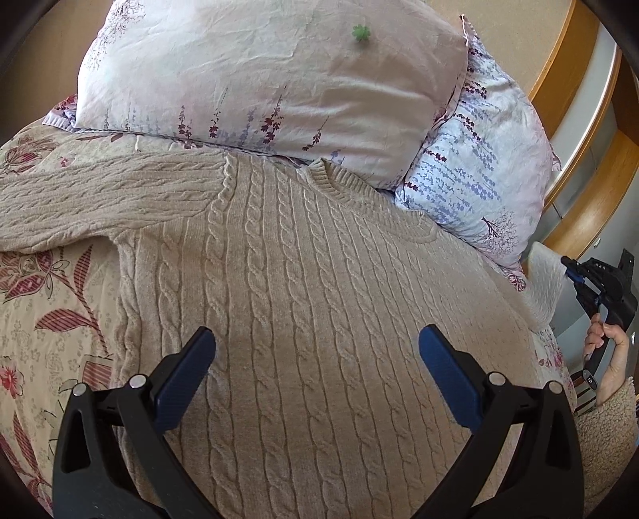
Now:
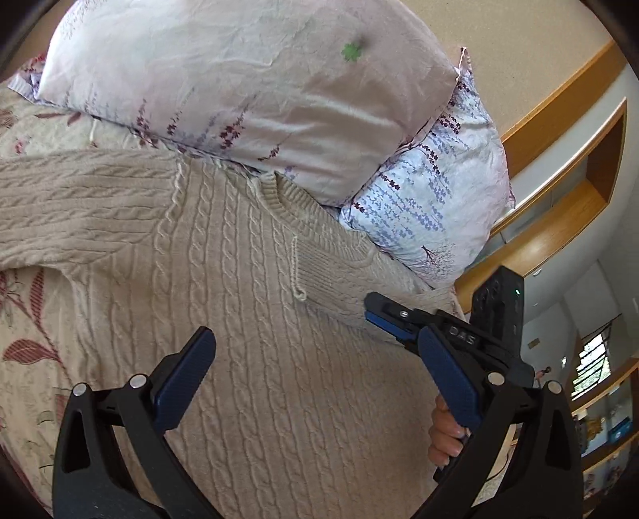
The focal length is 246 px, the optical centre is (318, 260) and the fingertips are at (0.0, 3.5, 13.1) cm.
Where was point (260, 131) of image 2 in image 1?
[299, 118]
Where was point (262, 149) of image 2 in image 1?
[304, 137]
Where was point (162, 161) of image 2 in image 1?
[209, 156]
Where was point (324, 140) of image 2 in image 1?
[362, 119]
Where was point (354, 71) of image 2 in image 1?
[369, 49]
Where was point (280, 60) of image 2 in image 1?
[299, 50]
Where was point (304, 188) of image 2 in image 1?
[353, 172]
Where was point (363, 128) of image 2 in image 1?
[395, 103]
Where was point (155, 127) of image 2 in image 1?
[198, 133]
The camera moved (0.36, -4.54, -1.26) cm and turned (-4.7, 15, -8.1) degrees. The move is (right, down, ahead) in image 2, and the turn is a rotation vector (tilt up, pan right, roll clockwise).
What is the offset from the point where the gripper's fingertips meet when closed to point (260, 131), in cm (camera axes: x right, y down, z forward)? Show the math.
Match in image 1: (299, 118)
Lens distortion: too large to triangulate
Depth by eye ≈ 22.7 cm
Right of the camera ≈ -6.0 cm
Down from the camera ≈ -13.5 cm
Offset = (right, down, depth) - fingertips = (-6.0, -13.5, 22.7) - (0.0, 3.5, 13.1) = (-6.0, -17.0, 9.6) cm
Would closing now pinch that exact spot? no
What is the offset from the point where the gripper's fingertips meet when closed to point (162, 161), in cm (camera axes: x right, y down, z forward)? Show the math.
Match in image 1: (209, 156)
Lens distortion: significant, but it mostly cancels in the depth
Corrected for the turn = (209, 156) rotated by (4.7, -15, 8.1) degrees = (134, 88)
Parallax in y = 88 - 161 = -73 px
Pixels from centre = 88 - 260 = -172 px
Depth = (focal length * move down - pixels from centre * move ahead) / parallax = (246 * (-4.54) - (-172) * (-1.26)) / (-73) = (-1116.84 - 216.72) / (-73) = -1333.56 / (-73) = 18.3 cm
Right of the camera ≈ -14.6 cm
Down from the camera ≈ -9.2 cm
Offset = (right, down, depth) - fingertips = (-14.6, -9.2, 18.3) - (0.0, 3.5, 13.1) = (-14.6, -12.7, 5.2) cm
Would closing now pinch that exact spot? no
